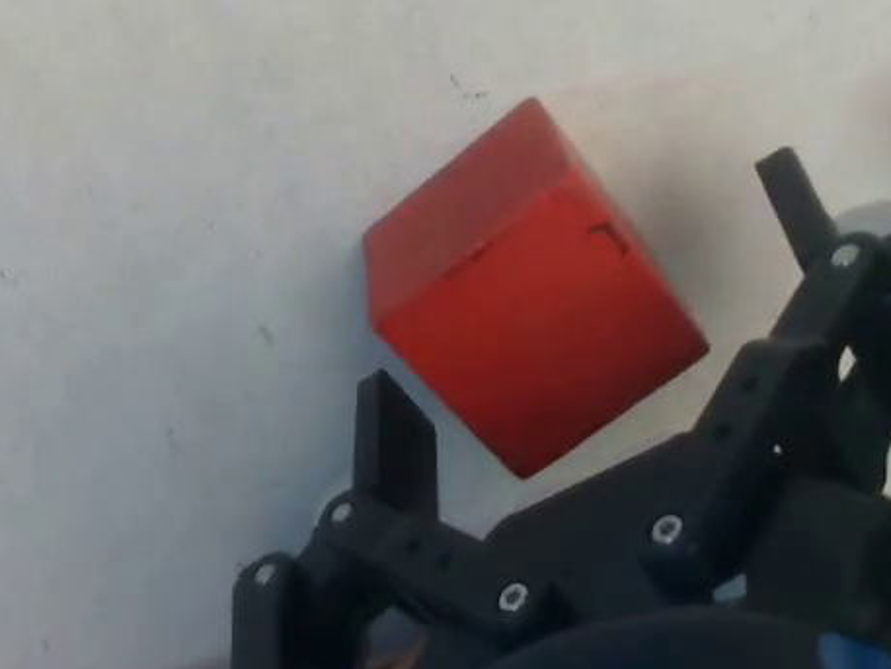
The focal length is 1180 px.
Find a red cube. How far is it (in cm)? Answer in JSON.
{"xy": [519, 291], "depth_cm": 22.1}
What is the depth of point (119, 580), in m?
0.312
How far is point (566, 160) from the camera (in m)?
0.214
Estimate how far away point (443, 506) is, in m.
0.308
